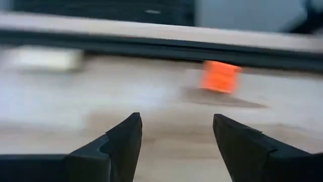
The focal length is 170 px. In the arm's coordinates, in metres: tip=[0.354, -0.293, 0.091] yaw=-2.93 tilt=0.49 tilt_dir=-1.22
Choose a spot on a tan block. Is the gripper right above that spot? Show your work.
Tan block: pixel (45, 57)
Going straight down, the gripper lands at: (178, 117)
Gap right in the image ≈ -0.160 m
Gap up in the image ≈ 0.070 m
Image right, in the arm's axes = (cos(yaw), sin(yaw)) = (cos(-2.93), sin(-2.93)) = (-0.978, -0.210)
Image up, in the arm's axes = (-sin(yaw), cos(yaw)) = (0.210, -0.978)
Move = gap right * image right + gap up * image up = -0.160 * (-0.978, -0.210) + 0.070 * (0.210, -0.978) = (0.171, -0.035) m
New position = tip + move = (0.354, -0.293) + (0.171, -0.035) = (0.525, -0.328) m
Length of the move = sqrt(0.171^2 + (-0.035)^2) = 0.175 m
Lined up (within 0.02 m)? 0.175 >= 0.02, so no
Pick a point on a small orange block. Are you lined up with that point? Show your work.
Small orange block: pixel (221, 75)
Going straight down, the gripper lands at: (178, 117)
Gap right in the image ≈ 0.048 m
Gap up in the image ≈ 0.046 m
Image right, in the arm's axes = (cos(yaw), sin(yaw)) = (cos(-2.93), sin(-2.93)) = (-0.978, -0.210)
Image up, in the arm's axes = (-sin(yaw), cos(yaw)) = (0.210, -0.978)
Move = gap right * image right + gap up * image up = 0.048 * (-0.978, -0.210) + 0.046 * (0.210, -0.978) = (-0.037, -0.055) m
New position = tip + move = (0.354, -0.293) + (-0.037, -0.055) = (0.317, -0.348) m
Length of the move = sqrt((-0.037)^2 + (-0.055)^2) = 0.066 m
Lined up (within 0.02 m)? 0.066 >= 0.02, so no
